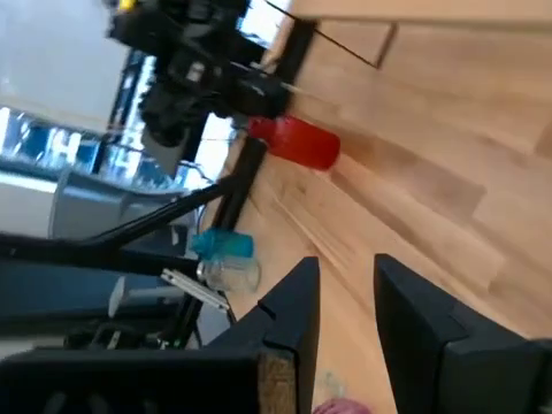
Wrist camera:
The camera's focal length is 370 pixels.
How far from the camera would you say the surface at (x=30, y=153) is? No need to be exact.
Approximately 314 cm.

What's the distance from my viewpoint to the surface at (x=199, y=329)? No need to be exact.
Its depth is about 84 cm.

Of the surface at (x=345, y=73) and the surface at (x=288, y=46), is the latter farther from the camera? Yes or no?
Yes.

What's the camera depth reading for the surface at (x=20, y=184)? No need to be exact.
Somewhere near 316 cm.

